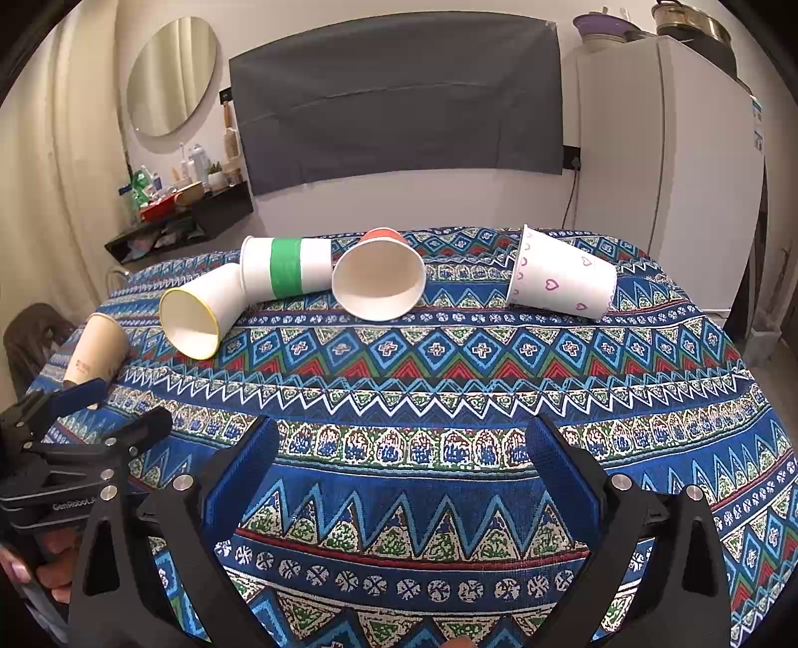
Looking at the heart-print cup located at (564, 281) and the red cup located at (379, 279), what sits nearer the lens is the heart-print cup.
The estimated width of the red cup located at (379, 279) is 8 cm.
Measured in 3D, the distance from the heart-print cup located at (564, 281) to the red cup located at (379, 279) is 16 cm.
